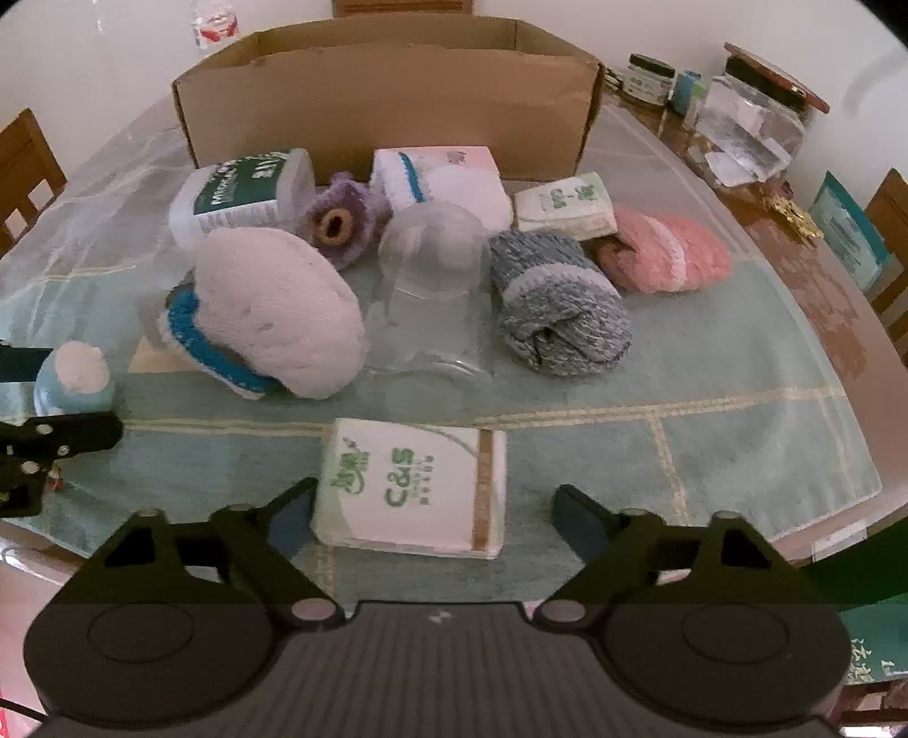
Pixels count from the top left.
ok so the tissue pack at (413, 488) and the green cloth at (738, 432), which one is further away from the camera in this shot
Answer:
It would be the green cloth.
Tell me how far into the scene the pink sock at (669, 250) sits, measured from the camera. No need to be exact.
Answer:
I'd estimate 19 centimetres.
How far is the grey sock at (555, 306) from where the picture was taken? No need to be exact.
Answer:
Approximately 16 centimetres.
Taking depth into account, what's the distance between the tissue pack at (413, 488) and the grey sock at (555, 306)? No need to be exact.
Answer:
About 9 centimetres.
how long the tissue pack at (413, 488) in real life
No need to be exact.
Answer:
Best guess, 6 centimetres.
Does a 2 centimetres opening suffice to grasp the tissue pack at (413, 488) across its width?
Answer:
No.
